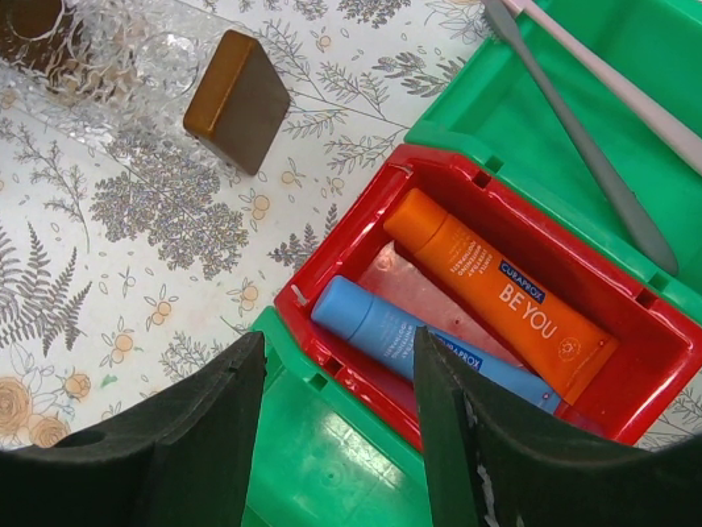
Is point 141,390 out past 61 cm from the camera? No.
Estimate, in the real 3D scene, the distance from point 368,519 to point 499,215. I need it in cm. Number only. 19.4
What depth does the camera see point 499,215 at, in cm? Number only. 25.0
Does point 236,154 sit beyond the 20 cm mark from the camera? Yes.
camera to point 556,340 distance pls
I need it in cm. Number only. 28.2
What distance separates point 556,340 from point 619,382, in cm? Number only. 3.8
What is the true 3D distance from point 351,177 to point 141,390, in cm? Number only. 19.7
